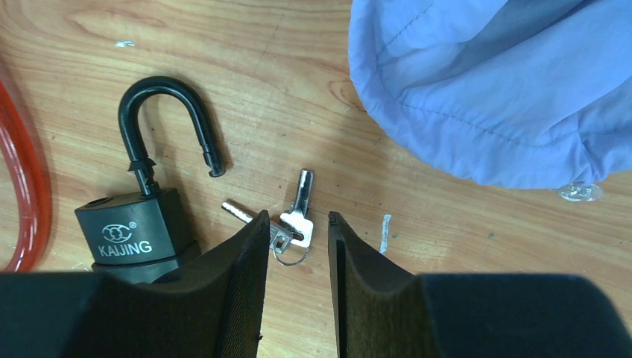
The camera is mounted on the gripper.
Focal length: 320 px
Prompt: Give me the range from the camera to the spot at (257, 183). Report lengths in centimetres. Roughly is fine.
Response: about 16 centimeters

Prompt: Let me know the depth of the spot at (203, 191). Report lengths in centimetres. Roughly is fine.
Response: about 17 centimeters

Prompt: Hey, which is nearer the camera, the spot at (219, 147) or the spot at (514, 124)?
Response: the spot at (514, 124)

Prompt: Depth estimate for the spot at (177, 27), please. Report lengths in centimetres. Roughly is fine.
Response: about 14 centimeters

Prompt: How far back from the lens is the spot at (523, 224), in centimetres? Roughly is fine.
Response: about 15 centimeters

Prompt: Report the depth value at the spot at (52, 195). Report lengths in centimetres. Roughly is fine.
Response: about 18 centimeters

